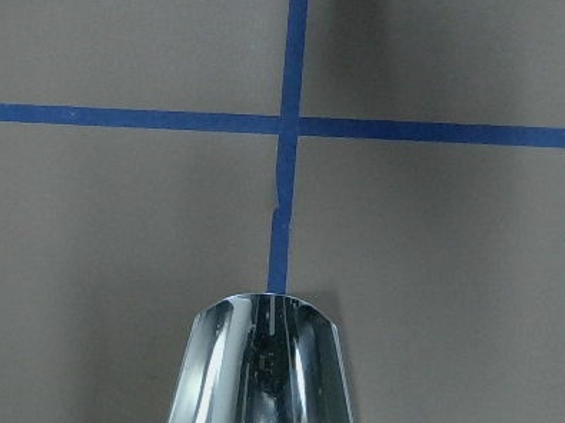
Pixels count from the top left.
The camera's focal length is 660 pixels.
The z-distance from the camera to the spot at <313, 392> is 32.2 centimeters.
Measured point to point, the spot at <325, 16> and the spot at <179, 239> are 14.3 centimeters apart.
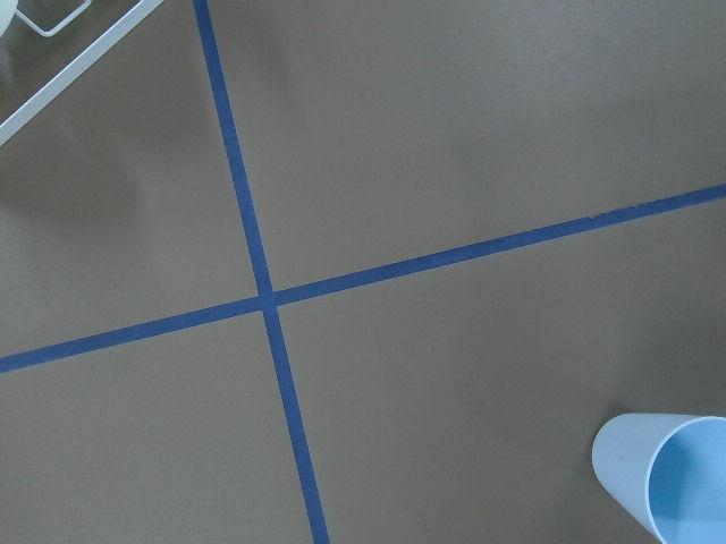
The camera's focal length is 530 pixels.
The z-distance from the camera to the spot at <170, 155> is 36.8 centimeters.
Measured point to point, the spot at <621, 443> and the spot at <499, 506> are 9.0 centimeters apart.
